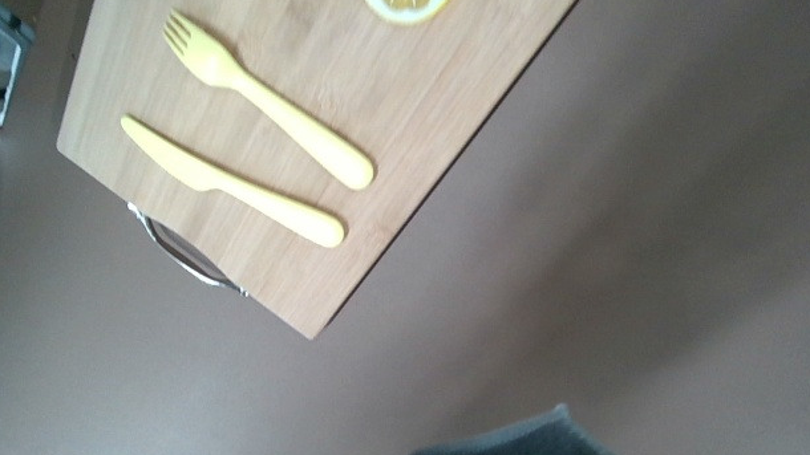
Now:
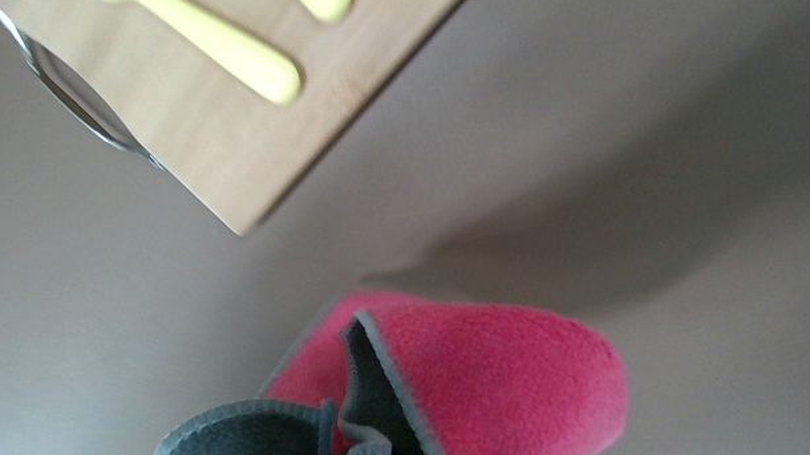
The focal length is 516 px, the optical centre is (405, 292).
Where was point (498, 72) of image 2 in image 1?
[490, 206]
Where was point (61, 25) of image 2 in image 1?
[170, 208]
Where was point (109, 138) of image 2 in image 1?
[209, 278]
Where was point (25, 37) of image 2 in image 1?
[146, 218]
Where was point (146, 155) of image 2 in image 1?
[236, 288]
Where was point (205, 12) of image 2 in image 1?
[270, 192]
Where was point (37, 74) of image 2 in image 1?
[154, 240]
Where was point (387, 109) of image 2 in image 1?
[410, 239]
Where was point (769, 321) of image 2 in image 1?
[745, 368]
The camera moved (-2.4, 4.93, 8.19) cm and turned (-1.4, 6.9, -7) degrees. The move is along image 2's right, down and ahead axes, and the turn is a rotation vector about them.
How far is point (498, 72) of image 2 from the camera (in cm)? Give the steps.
In image 1: (490, 206)
Lens distortion: small
Corrected for the turn = (490, 206) rotated by (1.4, -6.9, 7) degrees = (438, 201)
Parallax in y = 201 - 72 = 129 px
Pixels from centre = 201 - 292 = -91 px
Depth = (focal length · move down - pixels from centre · move ahead) / parallax = (516 · 4.93 - (-91) · 8.19) / 129 = (2543.88 - (-745.29)) / 129 = 3289.17 / 129 = 25.5 cm
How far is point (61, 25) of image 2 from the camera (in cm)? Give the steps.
In image 1: (170, 208)
Lens distortion: small
Corrected for the turn = (170, 208) rotated by (1.4, -6.9, 7) degrees = (103, 155)
Parallax in y = 155 - 25 = 130 px
Pixels from centre = 155 - 292 = -137 px
Depth = (focal length · move down - pixels from centre · move ahead) / parallax = (516 · 4.93 - (-137) · 8.19) / 130 = (2543.88 - (-1122.03)) / 130 = 3665.91 / 130 = 28.2 cm
